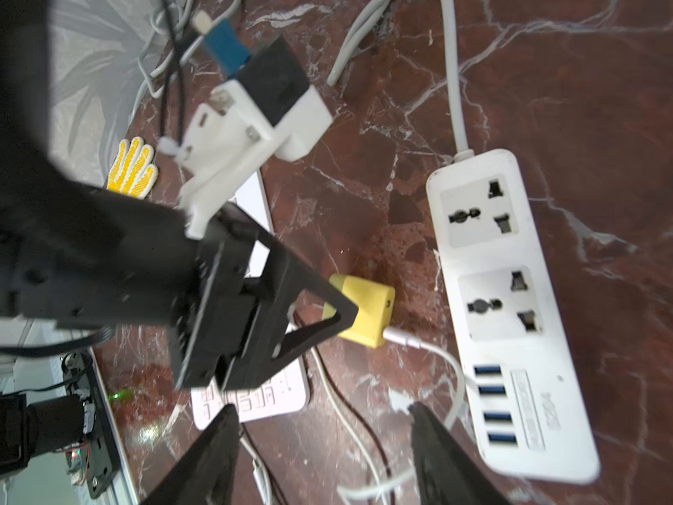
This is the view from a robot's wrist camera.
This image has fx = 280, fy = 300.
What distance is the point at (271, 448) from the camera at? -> 9.8 inches or so.
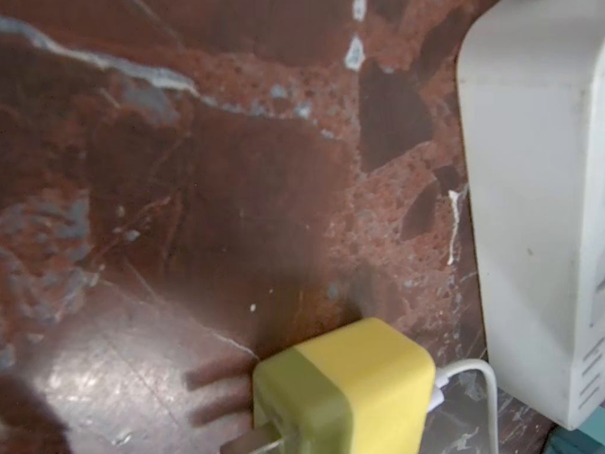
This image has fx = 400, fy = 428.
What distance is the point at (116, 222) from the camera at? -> 3.0 inches or so.
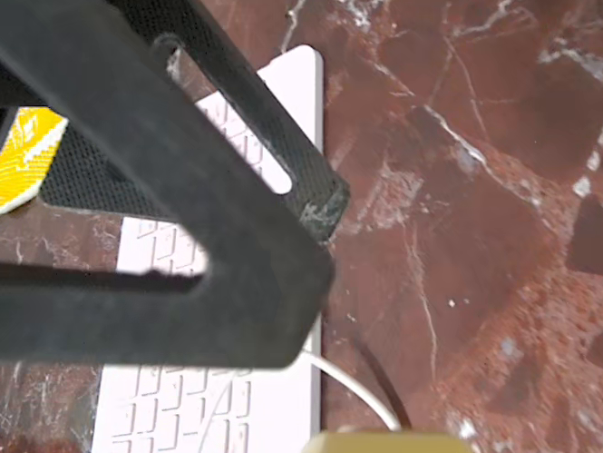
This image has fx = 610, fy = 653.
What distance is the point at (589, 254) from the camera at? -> 7.8 inches or so.
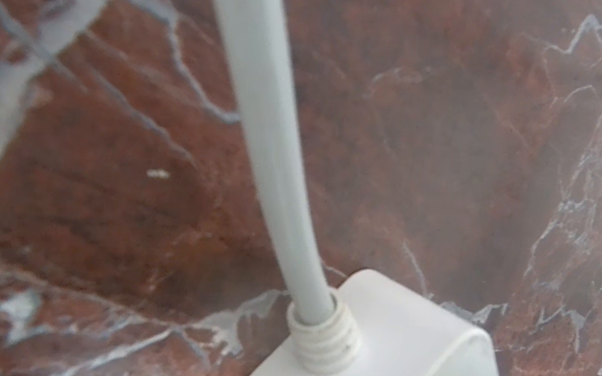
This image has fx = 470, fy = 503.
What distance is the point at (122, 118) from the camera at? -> 2.9 inches or so.
